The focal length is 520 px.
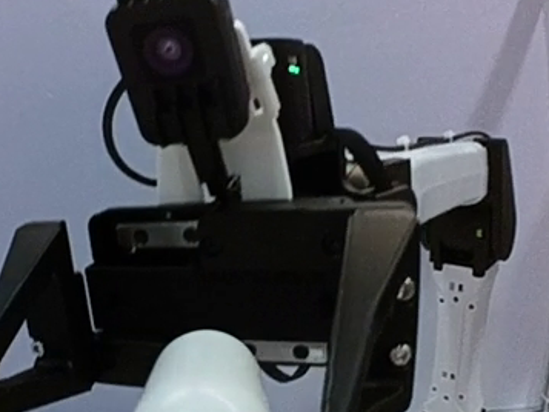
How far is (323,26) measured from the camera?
0.74 m

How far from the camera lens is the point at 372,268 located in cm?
13.2

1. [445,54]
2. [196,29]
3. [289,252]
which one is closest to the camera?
[196,29]

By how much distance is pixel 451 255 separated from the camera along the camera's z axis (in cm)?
52.2

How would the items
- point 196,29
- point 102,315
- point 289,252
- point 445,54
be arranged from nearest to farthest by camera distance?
1. point 196,29
2. point 289,252
3. point 102,315
4. point 445,54

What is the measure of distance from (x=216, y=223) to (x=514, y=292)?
748 mm

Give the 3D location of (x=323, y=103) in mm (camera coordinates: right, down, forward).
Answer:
(27, -55, 281)

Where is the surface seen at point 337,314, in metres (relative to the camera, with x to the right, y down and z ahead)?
(0.015, 0.025, 0.120)

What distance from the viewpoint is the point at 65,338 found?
16.9cm

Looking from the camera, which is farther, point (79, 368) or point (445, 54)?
point (445, 54)

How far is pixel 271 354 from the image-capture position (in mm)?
181

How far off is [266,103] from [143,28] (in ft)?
0.17

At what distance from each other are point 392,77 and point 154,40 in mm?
648

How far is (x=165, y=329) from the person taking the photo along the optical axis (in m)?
0.18

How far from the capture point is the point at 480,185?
1.528 feet

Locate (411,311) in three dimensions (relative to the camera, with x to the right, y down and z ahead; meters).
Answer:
(0.042, 0.031, 0.153)

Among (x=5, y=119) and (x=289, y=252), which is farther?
(x=5, y=119)

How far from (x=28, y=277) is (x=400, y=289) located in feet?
0.37

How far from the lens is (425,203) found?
0.38 meters

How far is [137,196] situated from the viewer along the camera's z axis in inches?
30.82

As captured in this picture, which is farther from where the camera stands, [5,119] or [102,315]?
[5,119]

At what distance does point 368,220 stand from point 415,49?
658 millimetres
